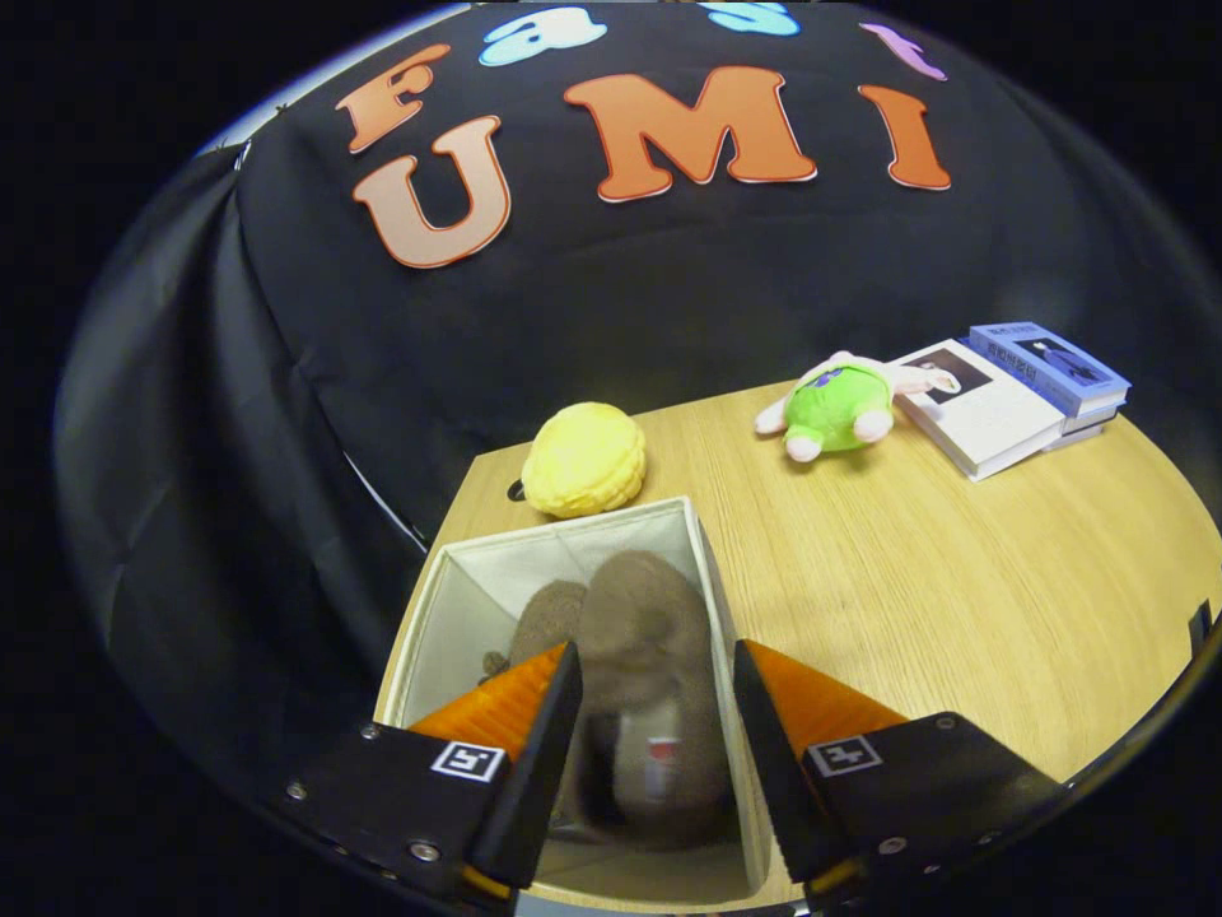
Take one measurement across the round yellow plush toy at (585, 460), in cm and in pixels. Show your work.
Real span ≈ 15.0 cm
Opposite edges: (526, 460), (644, 460)
Apparent span = 644 − 526 = 118 px
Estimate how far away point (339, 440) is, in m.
0.77
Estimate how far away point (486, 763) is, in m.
0.06
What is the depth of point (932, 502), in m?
0.39
